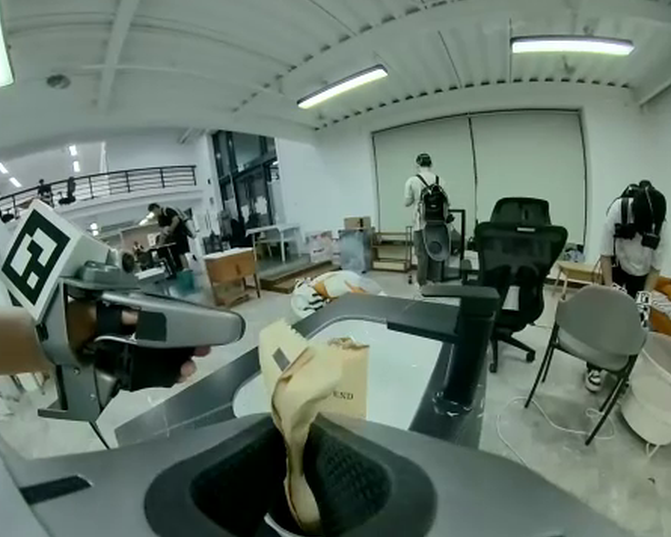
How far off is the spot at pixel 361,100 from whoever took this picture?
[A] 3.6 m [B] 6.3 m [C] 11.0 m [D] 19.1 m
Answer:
A
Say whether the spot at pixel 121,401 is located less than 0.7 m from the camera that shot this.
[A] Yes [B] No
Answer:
B
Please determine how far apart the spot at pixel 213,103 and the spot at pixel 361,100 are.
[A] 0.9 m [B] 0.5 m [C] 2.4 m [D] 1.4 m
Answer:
C
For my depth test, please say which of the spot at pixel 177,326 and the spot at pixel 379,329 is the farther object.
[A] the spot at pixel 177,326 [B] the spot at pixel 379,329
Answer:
B
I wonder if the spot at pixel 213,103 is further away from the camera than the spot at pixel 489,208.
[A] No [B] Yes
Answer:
A
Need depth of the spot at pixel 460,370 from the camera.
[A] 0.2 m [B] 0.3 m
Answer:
B
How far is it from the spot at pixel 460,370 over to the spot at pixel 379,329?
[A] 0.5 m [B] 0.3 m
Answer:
B
